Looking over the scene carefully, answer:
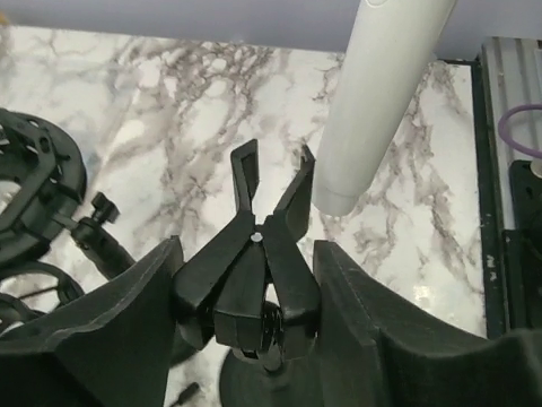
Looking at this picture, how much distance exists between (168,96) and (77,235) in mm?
345

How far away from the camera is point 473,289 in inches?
17.39

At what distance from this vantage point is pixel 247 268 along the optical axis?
0.134 meters

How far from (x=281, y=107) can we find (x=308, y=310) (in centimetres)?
47.3

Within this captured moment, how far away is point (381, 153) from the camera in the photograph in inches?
8.06

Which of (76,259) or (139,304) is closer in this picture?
(139,304)

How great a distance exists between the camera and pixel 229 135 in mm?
549

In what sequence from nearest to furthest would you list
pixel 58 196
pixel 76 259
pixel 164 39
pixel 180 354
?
pixel 58 196 → pixel 180 354 → pixel 76 259 → pixel 164 39

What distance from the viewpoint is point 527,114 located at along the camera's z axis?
543 millimetres

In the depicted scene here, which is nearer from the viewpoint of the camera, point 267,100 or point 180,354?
point 180,354

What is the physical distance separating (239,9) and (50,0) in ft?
0.983

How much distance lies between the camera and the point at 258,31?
25.67 inches

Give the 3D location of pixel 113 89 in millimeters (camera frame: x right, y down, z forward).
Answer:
(-213, -154, 595)

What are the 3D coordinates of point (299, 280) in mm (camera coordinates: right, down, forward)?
(8, 22, 128)

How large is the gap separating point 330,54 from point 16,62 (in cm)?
45.0

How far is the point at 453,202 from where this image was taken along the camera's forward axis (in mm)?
490

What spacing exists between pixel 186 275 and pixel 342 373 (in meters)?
0.054

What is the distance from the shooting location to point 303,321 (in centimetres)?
11.8

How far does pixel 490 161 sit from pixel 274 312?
47.7 centimetres

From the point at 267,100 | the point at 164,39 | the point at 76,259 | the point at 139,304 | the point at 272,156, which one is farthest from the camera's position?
the point at 164,39

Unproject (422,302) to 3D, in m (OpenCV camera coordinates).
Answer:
(0.151, 0.098, 0.438)

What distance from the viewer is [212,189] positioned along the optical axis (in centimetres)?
51.2

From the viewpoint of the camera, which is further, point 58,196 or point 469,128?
point 469,128
